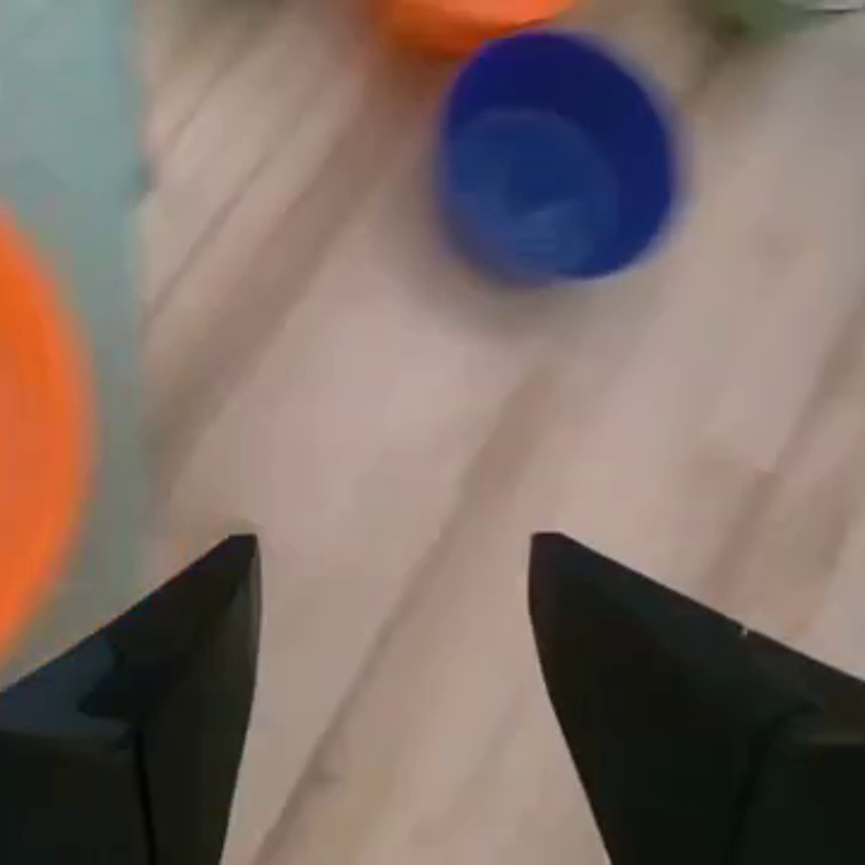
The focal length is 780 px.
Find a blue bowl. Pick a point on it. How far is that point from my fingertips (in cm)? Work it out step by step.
Where the fingertips would meet: at (403, 577), depth: about 11.0 cm
Blue bowl: at (561, 169), depth: about 38.0 cm
Ahead = object depth - fingertip depth = 38.0 - 11.0 = 27.0 cm
Right of the fingertips: about 10.3 cm
Down from the fingertips: about -15.3 cm
Distance = sqrt(ahead^2 + right^2 + down^2) = sqrt(27.0^2 + 10.3^2 + (-15.3)^2) = 32.7 cm
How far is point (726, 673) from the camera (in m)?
0.065
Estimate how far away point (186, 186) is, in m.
0.357
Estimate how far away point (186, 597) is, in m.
0.084
